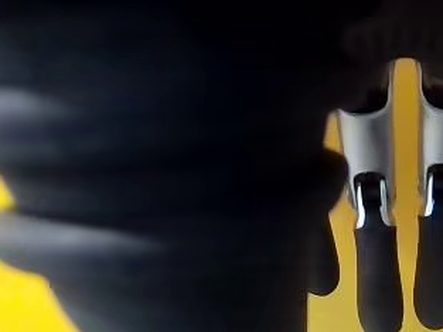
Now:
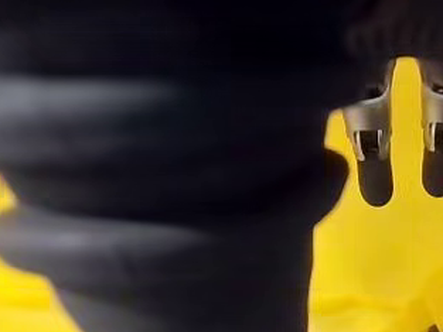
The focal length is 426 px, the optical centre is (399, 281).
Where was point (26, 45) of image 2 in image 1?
on the gripper
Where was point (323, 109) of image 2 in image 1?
on the gripper
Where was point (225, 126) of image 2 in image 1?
on the gripper
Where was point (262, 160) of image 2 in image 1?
on the gripper
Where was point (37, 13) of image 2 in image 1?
on the gripper
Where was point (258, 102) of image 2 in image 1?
on the gripper
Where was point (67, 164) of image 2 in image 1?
on the gripper
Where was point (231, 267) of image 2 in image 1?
on the gripper
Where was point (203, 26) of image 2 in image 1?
on the gripper
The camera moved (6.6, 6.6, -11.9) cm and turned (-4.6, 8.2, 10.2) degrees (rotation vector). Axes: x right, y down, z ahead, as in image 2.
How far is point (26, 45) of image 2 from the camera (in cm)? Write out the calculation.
Match in image 1: it moves with the camera, so can't triangulate
Depth: about 3.9 cm
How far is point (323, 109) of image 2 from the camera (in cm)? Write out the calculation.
Match in image 1: it moves with the camera, so can't triangulate
Depth: about 5.5 cm
